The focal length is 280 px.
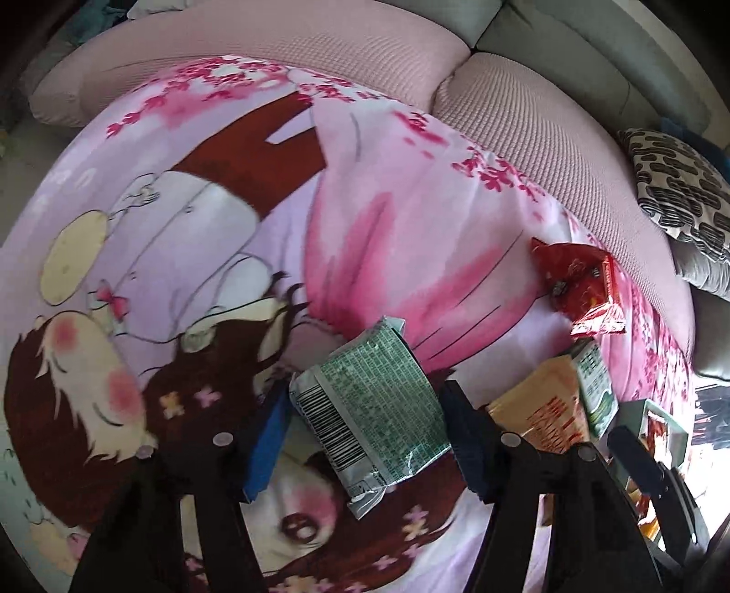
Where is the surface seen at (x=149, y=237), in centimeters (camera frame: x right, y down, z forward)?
(-10.9, -3.9, 10.9)

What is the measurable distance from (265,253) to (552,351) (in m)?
0.184

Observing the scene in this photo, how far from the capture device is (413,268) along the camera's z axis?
0.474 feet

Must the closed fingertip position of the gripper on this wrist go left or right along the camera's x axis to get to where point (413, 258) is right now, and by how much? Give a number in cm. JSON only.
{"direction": "right", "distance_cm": 2.7}

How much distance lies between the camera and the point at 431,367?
0.442ft

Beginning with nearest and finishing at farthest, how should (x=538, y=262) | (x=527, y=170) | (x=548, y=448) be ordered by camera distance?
(x=548, y=448) → (x=538, y=262) → (x=527, y=170)

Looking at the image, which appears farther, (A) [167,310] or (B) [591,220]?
(B) [591,220]

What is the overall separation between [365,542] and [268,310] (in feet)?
0.407

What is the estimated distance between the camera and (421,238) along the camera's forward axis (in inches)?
5.91

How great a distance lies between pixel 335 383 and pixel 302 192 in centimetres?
10.0

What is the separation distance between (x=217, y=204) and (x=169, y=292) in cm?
5.1

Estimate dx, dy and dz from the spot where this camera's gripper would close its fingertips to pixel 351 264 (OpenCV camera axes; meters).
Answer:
(-0.006, -0.058, 0.004)

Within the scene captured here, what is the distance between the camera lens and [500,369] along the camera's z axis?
5.65 inches

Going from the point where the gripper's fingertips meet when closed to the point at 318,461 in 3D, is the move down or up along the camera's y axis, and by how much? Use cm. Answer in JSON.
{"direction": "down", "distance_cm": 3.2}

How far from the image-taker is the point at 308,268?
0.128 metres

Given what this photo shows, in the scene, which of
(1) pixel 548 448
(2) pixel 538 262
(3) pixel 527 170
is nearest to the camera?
(1) pixel 548 448

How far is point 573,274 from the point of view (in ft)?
0.467

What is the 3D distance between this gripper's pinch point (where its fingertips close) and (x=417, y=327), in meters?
0.040

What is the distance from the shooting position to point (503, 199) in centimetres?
18.0

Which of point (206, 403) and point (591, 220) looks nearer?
point (206, 403)

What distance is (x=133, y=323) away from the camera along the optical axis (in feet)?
0.329

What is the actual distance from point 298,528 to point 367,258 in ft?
0.452

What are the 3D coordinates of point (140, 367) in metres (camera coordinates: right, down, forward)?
(-0.105, 0.025, 0.100)

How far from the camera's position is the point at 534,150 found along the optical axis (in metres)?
0.232

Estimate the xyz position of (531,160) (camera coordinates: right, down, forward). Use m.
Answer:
(0.181, -0.165, 0.229)

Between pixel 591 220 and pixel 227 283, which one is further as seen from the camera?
pixel 591 220

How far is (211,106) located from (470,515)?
317 millimetres
